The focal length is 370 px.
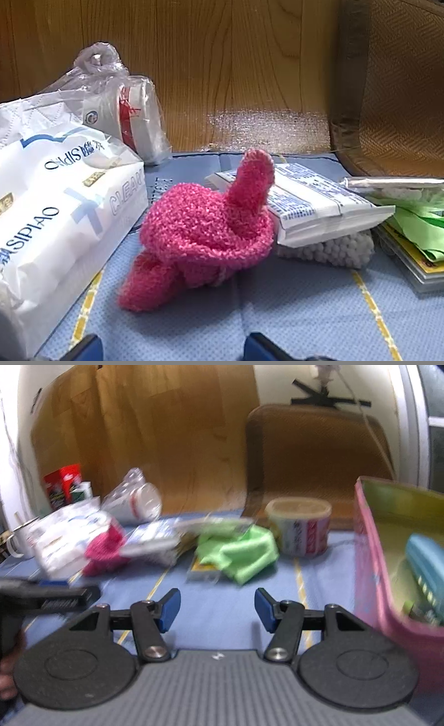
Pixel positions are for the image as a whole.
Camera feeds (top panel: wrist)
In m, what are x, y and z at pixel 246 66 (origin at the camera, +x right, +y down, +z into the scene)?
(0.032, -0.141, 0.443)

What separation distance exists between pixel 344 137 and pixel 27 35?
40.2 centimetres

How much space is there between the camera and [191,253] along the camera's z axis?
0.516ft

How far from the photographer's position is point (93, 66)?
1.231 feet

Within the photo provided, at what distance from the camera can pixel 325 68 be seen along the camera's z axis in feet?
1.494

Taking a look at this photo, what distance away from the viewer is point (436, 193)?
21.4 cm

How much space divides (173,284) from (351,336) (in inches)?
3.57

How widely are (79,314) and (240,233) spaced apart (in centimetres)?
8.8

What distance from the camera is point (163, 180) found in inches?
12.89

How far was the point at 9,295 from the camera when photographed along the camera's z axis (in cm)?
11.9

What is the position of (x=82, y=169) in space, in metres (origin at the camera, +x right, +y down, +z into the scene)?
(-0.083, -0.008, 0.212)

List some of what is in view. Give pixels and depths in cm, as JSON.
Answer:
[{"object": "fuzzy pink sock", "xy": [205, 232], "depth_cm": 16.4}, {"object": "brown woven mat", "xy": [430, 82], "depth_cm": 43.4}, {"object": "white tissue pack", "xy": [20, 232], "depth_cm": 14.5}]

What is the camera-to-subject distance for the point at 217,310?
0.173 m

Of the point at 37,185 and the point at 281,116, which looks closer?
the point at 37,185

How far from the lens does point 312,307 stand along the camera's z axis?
17.9 centimetres

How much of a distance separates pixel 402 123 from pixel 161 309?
410 millimetres

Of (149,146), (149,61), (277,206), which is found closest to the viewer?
(277,206)

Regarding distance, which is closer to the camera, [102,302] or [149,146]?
[102,302]
